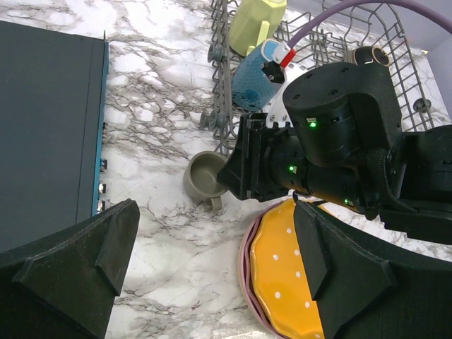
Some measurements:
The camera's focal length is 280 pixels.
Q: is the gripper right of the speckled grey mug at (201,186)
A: yes
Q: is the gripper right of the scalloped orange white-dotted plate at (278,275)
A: no
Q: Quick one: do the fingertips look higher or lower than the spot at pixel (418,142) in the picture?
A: lower
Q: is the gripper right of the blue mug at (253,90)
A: no
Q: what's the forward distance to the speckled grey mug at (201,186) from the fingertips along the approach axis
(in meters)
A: 0.169 m
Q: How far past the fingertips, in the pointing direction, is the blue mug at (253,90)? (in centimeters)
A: 31.4 cm
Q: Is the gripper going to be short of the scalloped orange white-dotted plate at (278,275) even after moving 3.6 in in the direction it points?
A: no
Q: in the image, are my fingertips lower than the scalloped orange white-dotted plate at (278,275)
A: no
